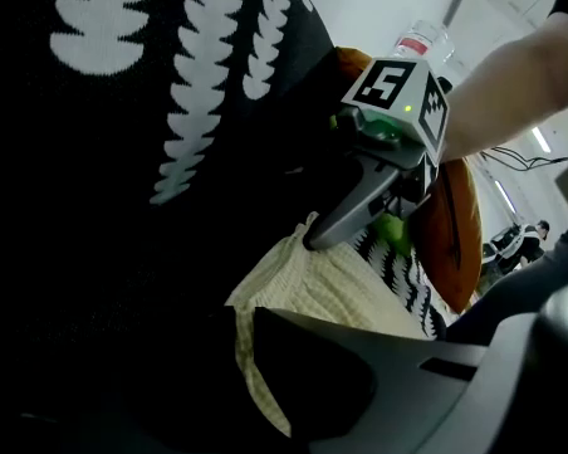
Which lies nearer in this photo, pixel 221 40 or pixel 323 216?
pixel 221 40

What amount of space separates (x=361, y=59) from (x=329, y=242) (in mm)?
360

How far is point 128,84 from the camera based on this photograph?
62 mm

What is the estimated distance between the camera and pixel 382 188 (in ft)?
0.500

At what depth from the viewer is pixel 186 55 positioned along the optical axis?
7.9cm

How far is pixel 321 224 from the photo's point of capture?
6.61 inches

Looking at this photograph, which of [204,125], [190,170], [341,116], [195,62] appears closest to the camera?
[195,62]

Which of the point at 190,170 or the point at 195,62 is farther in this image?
the point at 190,170

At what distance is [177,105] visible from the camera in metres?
0.095

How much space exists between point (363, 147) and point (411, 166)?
52 mm

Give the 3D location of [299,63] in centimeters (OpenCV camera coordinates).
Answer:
(2.9, -20.0, 19.1)

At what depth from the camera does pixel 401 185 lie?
15.9 cm

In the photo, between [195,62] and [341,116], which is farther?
[341,116]

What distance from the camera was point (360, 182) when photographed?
0.165 m

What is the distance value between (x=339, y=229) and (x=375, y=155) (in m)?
0.076

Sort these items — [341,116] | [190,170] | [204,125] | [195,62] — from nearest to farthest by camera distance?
[195,62] → [204,125] → [190,170] → [341,116]

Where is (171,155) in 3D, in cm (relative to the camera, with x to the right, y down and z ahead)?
(-8.1, -5.3, 11.6)

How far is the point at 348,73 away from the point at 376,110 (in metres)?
0.250

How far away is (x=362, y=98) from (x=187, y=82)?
0.157 meters

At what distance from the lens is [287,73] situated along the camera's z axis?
0.181 meters

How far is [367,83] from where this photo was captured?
6.18 inches

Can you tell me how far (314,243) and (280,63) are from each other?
0.186m

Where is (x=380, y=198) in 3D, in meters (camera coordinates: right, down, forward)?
(0.082, -0.023, 0.158)
